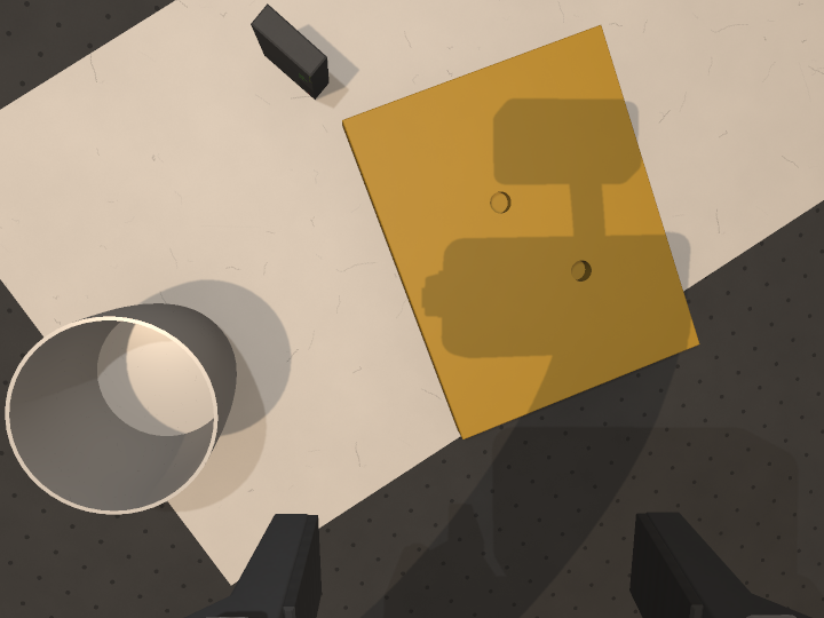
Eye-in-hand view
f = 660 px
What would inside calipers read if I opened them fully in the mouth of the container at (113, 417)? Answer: 80 millimetres
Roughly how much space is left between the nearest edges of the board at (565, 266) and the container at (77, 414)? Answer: 95 millimetres
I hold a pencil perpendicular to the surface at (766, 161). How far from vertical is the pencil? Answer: 0°
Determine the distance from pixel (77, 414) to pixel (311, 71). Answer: 198 millimetres
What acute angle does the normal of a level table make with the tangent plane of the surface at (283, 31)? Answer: 90°
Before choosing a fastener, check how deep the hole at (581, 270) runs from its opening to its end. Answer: 9 millimetres
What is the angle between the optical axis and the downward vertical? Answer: 10°
